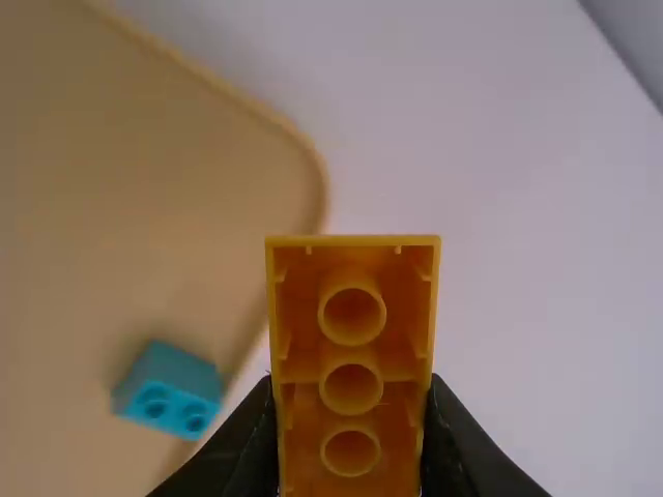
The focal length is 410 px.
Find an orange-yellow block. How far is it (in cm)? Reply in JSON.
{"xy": [353, 299], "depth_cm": 8.2}
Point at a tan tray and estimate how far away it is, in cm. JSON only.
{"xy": [148, 180], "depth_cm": 15.2}
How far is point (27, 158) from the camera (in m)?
0.137
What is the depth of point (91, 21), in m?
0.132
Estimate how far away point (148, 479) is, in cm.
19.0
